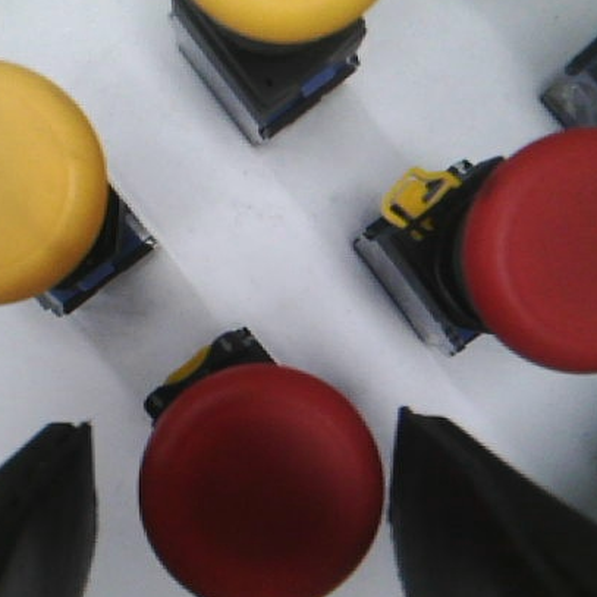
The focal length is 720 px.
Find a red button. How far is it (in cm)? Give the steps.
Pixel: (263, 468)
Edge pixels: (140, 488), (382, 488)
Size in the image = 382 - 140 = 242 px
Physical size ~ 3.8 cm
Distance = focal length * physical size / size in the image = 720 * 3.8 / 242 = 11.3 cm
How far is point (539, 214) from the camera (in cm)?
11.3
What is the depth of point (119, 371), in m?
0.186
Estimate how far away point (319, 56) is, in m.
0.148
